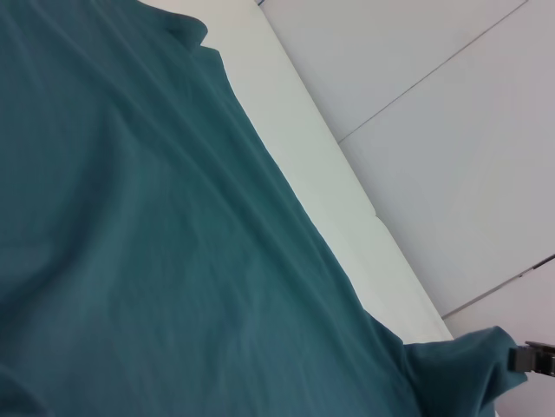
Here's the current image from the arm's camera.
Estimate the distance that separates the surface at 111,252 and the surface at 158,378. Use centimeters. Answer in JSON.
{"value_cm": 7.0}
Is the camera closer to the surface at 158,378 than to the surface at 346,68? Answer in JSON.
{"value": true}
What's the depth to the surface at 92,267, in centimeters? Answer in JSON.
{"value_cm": 25.9}
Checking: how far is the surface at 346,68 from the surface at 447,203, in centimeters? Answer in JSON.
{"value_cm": 33.6}
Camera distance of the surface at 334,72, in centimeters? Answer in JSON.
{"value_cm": 105.0}
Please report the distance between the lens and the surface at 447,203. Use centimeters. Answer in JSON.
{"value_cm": 90.1}
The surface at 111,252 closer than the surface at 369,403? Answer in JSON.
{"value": true}
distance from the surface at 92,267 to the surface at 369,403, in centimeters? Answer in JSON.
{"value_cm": 26.7}
